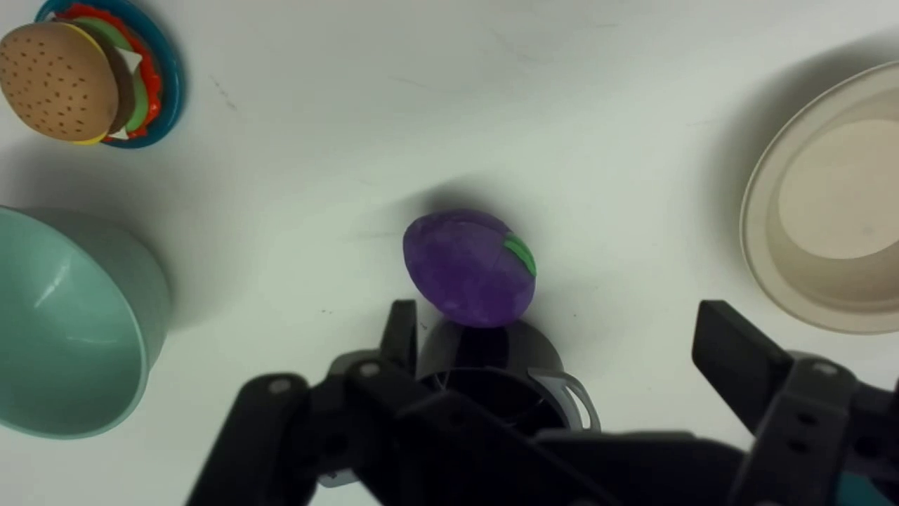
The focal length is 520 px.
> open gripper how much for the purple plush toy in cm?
8.7 centimeters
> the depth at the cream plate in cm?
31.9 centimeters
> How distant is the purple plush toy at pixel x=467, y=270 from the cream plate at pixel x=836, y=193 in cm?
23.3 centimeters
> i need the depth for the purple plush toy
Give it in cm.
30.7 centimeters
